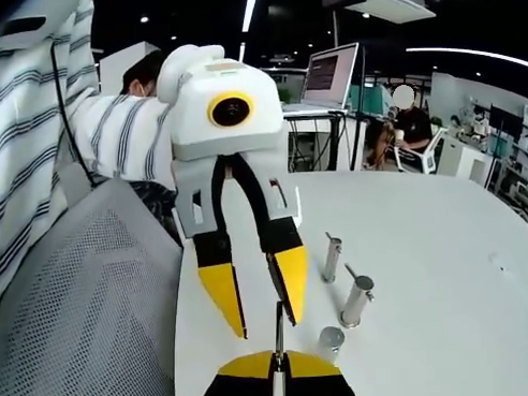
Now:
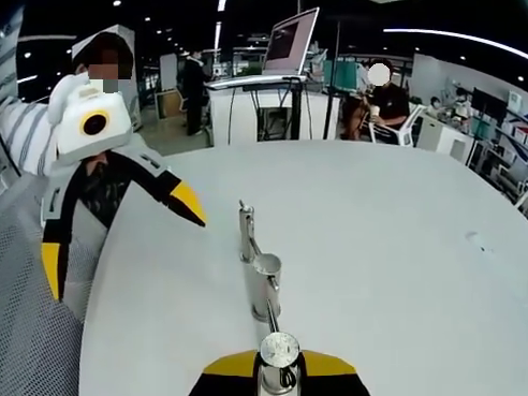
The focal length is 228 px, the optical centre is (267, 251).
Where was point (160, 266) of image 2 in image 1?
[250, 284]
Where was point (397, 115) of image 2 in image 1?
[421, 138]
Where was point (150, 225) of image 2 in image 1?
hidden
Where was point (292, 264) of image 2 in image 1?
hidden
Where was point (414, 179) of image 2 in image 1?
[444, 209]
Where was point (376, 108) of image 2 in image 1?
[400, 132]
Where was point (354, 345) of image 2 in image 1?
[412, 343]
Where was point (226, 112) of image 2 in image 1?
hidden
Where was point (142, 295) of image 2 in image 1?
hidden
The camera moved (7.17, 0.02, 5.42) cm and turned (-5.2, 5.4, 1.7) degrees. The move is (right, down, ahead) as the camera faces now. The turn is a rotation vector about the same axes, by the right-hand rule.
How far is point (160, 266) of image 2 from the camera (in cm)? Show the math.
Match in image 1: (250, 284)
Lens distortion: too large to triangulate
Estimated depth ≈ 23.4 cm
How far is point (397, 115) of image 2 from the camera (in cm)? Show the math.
Match in image 1: (421, 138)
Lens distortion: too large to triangulate
Estimated depth ≈ 152.8 cm
